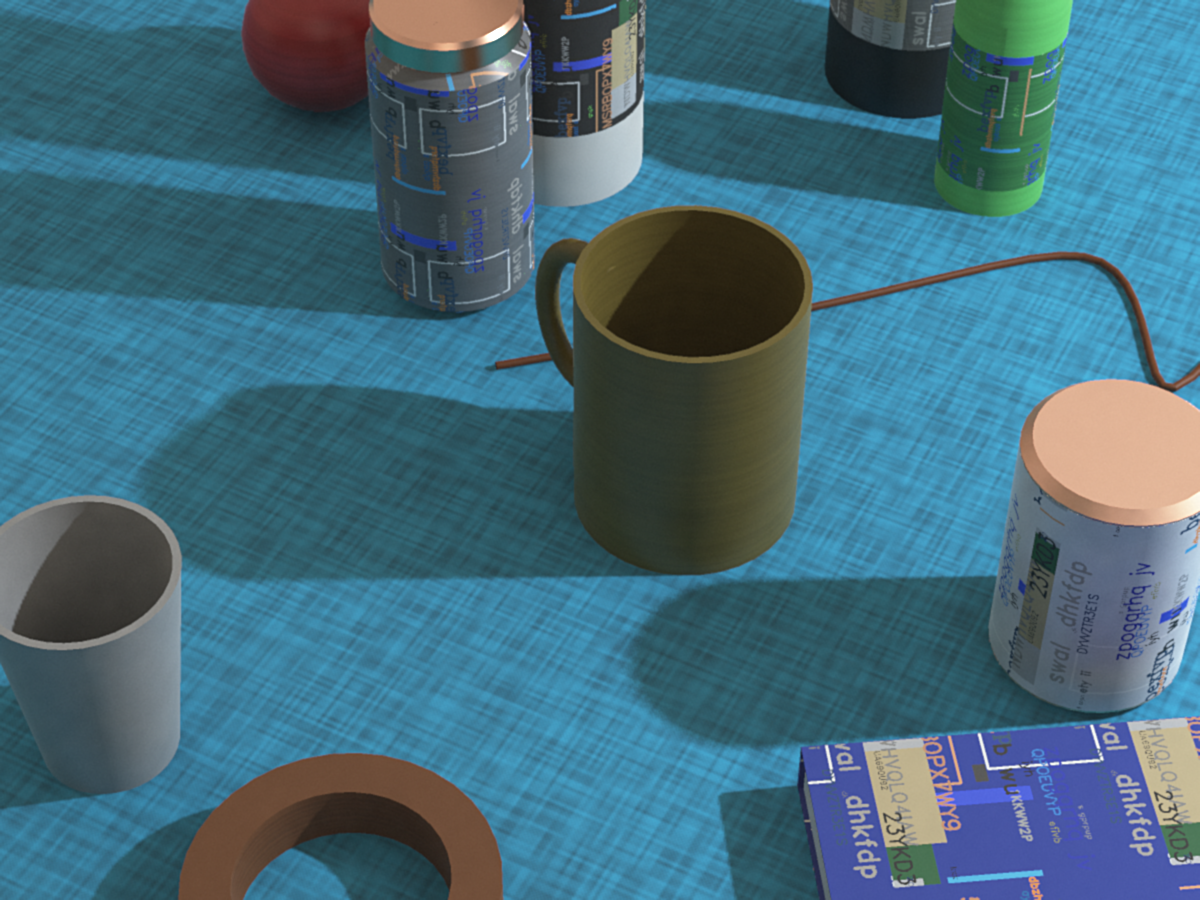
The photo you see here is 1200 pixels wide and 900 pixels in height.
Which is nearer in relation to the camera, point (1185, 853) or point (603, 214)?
point (1185, 853)

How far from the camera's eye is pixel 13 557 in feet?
2.977

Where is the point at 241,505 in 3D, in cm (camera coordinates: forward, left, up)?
(103.9, 14.6, -2.3)

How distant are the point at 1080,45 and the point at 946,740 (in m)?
0.473

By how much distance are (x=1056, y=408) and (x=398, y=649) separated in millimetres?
267

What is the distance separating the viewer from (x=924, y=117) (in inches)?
48.17

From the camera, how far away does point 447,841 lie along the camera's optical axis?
0.890 meters

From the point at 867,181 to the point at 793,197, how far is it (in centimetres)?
3.7

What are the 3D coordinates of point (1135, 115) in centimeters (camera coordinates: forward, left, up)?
(122.6, -25.7, 16.1)

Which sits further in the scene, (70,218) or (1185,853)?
(70,218)

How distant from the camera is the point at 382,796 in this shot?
35.57 inches

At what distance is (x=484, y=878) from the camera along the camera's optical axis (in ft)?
2.883

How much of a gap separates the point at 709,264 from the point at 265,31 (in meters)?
0.289

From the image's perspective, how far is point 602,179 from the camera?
1.171 meters

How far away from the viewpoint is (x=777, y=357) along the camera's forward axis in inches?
37.23

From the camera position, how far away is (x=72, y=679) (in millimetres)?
875

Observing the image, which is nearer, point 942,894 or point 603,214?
point 942,894
